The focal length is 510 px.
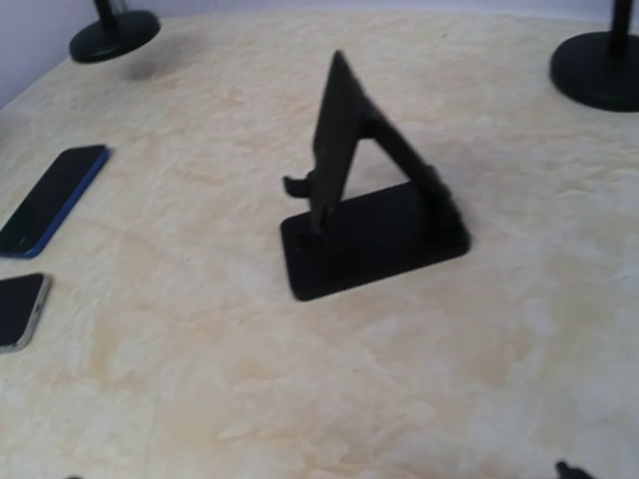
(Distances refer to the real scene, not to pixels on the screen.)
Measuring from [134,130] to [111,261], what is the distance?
199 millimetres

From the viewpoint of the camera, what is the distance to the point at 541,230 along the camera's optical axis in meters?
0.302

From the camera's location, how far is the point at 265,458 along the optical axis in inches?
9.67

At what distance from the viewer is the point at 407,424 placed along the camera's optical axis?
24.1cm

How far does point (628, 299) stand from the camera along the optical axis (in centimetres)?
25.3

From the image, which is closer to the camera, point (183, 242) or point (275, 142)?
point (183, 242)

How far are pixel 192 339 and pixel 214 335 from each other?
15 mm

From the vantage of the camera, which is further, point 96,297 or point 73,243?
point 73,243

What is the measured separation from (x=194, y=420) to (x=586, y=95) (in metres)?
0.369

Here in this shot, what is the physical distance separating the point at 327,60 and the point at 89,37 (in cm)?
28.8

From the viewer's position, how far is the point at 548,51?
0.438 metres

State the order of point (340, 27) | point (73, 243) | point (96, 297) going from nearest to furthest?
point (96, 297) → point (73, 243) → point (340, 27)

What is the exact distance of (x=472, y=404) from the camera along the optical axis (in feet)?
0.784

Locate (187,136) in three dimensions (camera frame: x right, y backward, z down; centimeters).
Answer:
(-12.4, -48.2, -10.1)

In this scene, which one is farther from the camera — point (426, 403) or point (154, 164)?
point (154, 164)

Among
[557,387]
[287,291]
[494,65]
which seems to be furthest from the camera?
[494,65]

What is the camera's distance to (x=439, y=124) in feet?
1.306

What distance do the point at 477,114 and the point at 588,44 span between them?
13.3cm

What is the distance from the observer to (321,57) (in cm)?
52.8

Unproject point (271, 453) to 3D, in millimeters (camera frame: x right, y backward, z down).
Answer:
(-22, -247, 109)

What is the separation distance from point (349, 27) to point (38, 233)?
0.402m

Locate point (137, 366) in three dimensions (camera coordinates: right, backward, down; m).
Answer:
(-0.111, -0.305, 0.079)

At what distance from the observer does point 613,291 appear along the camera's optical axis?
0.849 ft
